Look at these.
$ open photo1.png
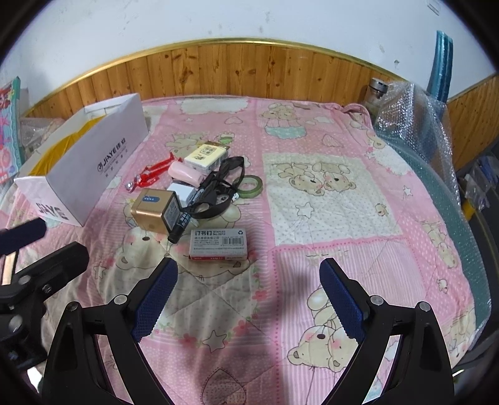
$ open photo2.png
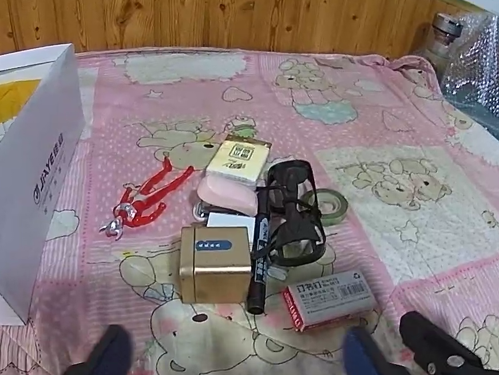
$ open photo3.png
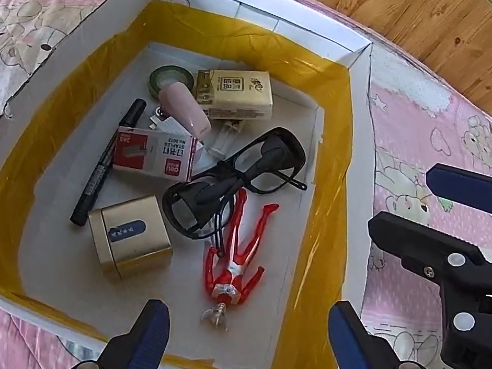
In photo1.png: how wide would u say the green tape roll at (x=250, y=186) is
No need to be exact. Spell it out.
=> four centimetres
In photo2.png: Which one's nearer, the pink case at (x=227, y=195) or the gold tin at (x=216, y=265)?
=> the gold tin
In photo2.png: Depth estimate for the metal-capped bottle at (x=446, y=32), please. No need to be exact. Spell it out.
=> fifty-five centimetres
